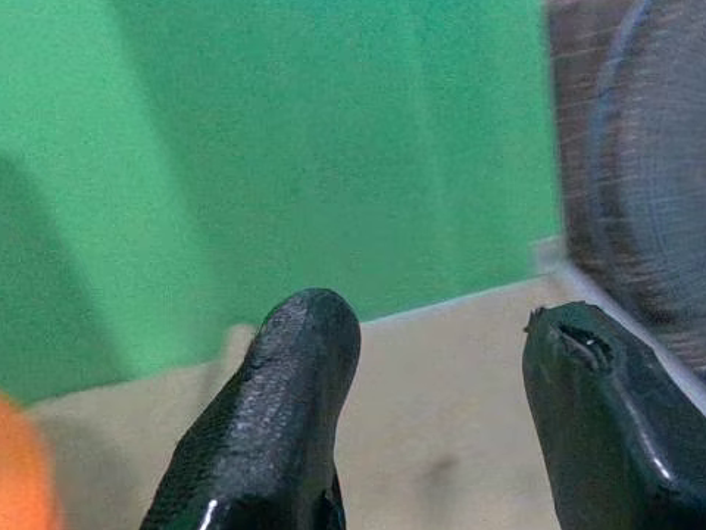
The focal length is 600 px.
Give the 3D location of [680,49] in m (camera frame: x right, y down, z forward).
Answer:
(0.267, -0.176, 0.473)

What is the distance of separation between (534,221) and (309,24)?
0.688 feet

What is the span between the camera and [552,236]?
0.444m

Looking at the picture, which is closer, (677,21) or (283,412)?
(283,412)

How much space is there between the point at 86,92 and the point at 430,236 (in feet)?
0.794

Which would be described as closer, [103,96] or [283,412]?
[283,412]

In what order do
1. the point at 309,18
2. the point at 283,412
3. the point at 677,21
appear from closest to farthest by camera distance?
the point at 283,412
the point at 309,18
the point at 677,21

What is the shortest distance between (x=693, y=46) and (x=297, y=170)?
1.108 ft

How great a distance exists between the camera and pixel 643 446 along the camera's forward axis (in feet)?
0.199

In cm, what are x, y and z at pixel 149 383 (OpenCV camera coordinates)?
(-14.8, 8.7, 44.6)

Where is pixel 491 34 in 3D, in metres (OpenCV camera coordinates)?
(0.089, -0.148, 0.382)

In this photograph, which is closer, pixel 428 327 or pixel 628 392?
pixel 628 392

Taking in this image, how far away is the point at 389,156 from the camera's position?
1.338 feet

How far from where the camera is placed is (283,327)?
80mm

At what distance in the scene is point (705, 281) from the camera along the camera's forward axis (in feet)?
1.695

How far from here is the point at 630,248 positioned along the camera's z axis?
55.6 centimetres

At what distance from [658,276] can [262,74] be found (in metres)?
0.400

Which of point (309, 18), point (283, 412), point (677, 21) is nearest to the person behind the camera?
point (283, 412)

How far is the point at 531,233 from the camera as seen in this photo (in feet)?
1.451

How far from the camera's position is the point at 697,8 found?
463 millimetres

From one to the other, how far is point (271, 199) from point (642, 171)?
0.338 metres

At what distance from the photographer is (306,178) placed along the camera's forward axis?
0.409 meters
